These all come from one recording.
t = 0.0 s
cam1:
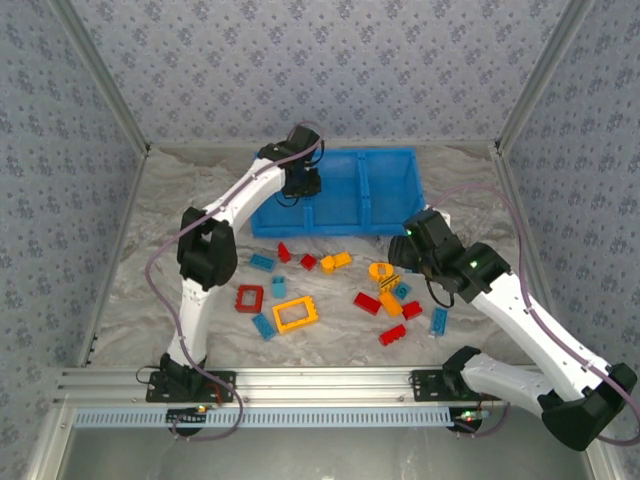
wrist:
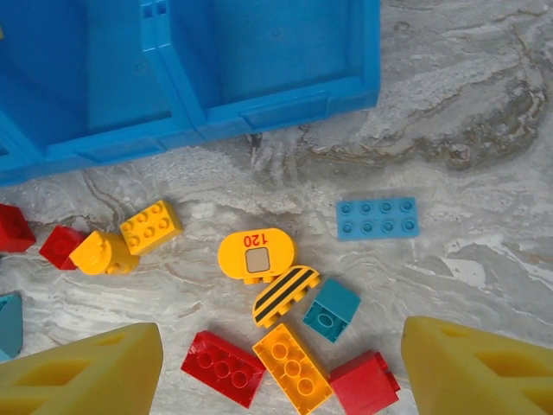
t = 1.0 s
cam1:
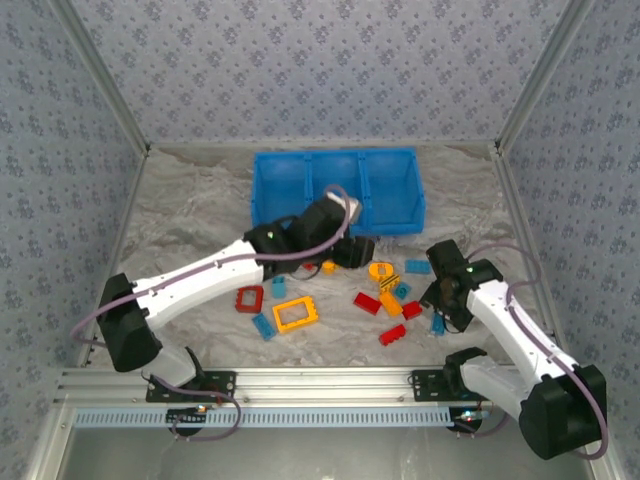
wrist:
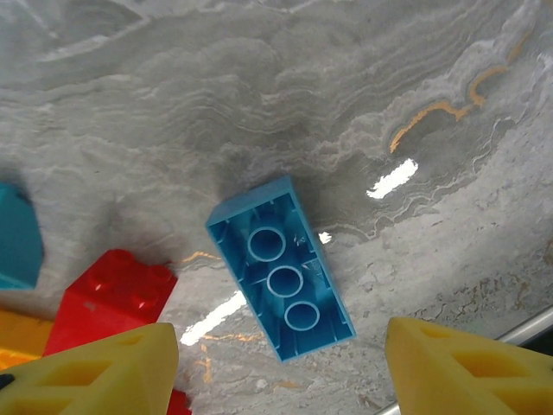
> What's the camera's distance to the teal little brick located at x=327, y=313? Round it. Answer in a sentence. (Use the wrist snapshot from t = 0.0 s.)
The teal little brick located at x=327, y=313 appears at a camera distance of 0.26 metres.
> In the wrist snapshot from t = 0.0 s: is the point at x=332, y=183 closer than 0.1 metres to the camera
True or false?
false
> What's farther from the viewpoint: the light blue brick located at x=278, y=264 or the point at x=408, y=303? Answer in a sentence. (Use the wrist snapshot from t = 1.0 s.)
From the camera's viewpoint, the farther of the light blue brick located at x=278, y=264 and the point at x=408, y=303 is the point at x=408, y=303.
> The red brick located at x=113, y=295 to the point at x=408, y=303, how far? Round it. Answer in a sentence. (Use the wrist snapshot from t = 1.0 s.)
A straight line from the red brick located at x=113, y=295 to the point at x=408, y=303 would be 0.12 metres long.
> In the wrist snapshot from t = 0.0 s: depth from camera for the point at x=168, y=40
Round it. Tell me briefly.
The depth of the point at x=168, y=40 is 0.23 metres.
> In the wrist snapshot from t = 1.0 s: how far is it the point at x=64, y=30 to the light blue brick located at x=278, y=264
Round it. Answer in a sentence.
The Euclidean distance from the point at x=64, y=30 to the light blue brick located at x=278, y=264 measures 0.11 metres.
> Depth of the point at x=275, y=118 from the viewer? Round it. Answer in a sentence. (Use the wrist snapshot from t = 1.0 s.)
The point at x=275, y=118 has a depth from the camera of 0.12 metres.
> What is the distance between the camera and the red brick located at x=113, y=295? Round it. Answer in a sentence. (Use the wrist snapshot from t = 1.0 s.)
The red brick located at x=113, y=295 lies at roughly 0.12 metres from the camera.
